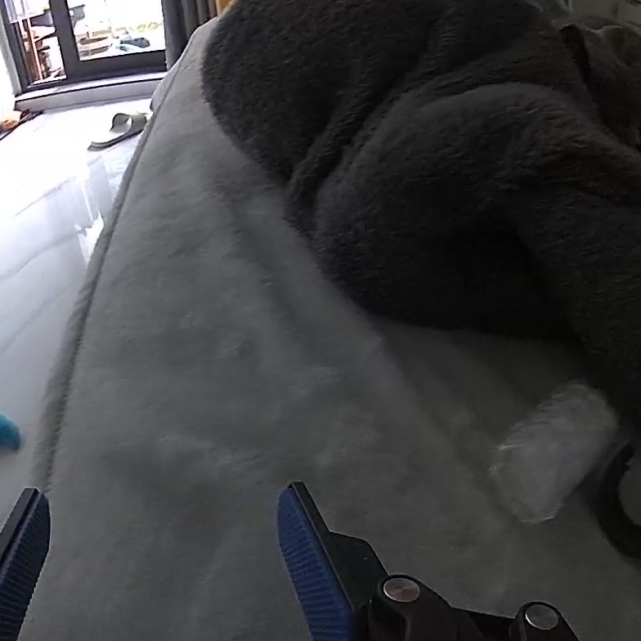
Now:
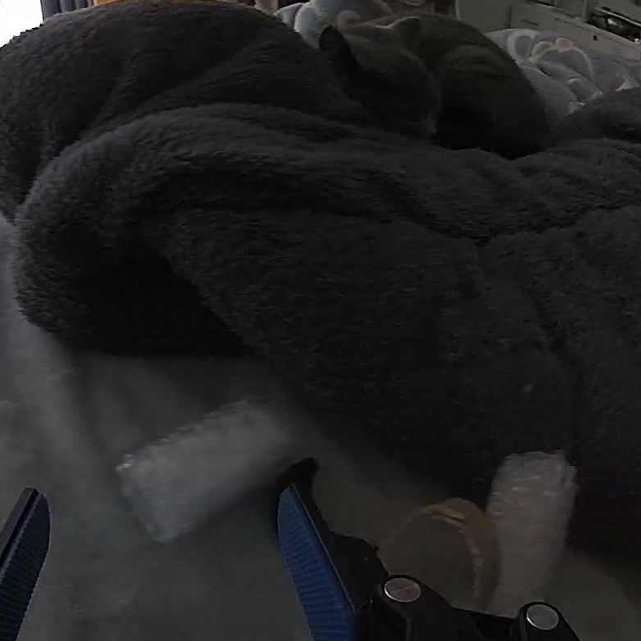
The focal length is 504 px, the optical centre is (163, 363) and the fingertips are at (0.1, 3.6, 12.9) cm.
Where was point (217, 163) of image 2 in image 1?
[600, 152]
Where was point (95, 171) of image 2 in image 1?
[479, 128]
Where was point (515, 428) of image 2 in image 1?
out of view
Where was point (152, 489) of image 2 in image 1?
[537, 470]
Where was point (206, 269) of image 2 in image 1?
[587, 252]
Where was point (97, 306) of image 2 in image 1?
[430, 272]
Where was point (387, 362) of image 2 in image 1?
out of view
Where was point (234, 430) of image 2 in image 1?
[583, 412]
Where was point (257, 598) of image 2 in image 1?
[594, 576]
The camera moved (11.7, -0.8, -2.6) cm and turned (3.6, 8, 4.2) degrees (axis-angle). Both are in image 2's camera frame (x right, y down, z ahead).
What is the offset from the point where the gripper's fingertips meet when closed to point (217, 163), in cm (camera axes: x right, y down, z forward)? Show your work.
Match in image 1: (600, 152)
Lens distortion: too large to triangulate
Estimated depth ≈ 17.1 cm
Right of the camera ≈ 1.9 cm
Down from the camera ≈ -7.2 cm
Offset = (right, down, depth) - fingertips = (1.9, -7.2, 17.1) - (0.1, 3.6, 12.9) = (1.8, -10.8, 4.2) cm
If I closed now, would that point be between the fingertips? no
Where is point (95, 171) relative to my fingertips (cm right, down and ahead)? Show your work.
Match in image 1: (479, 128)
Lens distortion: too large to triangulate
Estimated depth ≈ 19.1 cm
Right of the camera ≈ -2.7 cm
Down from the camera ≈ -7.7 cm
Offset = (right, down, depth) - fingertips = (-2.7, -7.7, 19.1) - (0.1, 3.6, 12.9) = (-2.8, -11.3, 6.2) cm
If I closed now, would that point be between the fingertips? no
